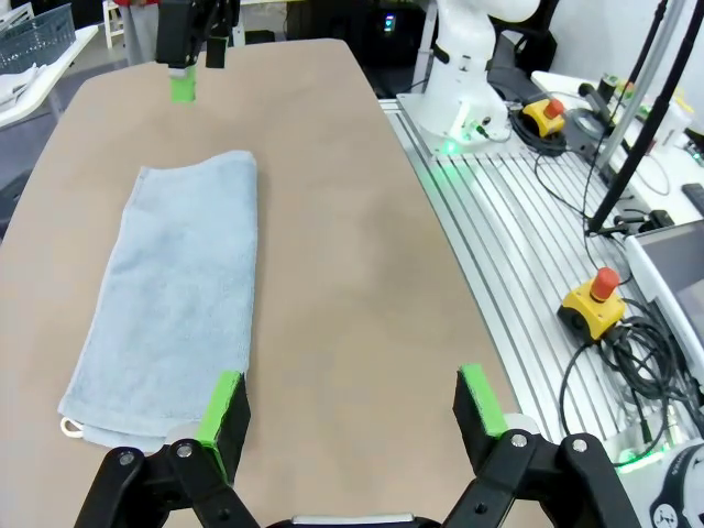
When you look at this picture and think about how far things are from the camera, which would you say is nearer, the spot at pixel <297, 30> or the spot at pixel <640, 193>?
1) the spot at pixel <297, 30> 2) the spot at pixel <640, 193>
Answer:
2)
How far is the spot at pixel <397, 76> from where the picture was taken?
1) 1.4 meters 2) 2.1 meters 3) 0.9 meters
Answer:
2)
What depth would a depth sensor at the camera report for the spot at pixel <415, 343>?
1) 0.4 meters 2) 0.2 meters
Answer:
1)
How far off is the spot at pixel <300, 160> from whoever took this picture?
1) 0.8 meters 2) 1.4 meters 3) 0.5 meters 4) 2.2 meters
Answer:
3)
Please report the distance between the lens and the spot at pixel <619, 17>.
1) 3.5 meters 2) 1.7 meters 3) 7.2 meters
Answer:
2)
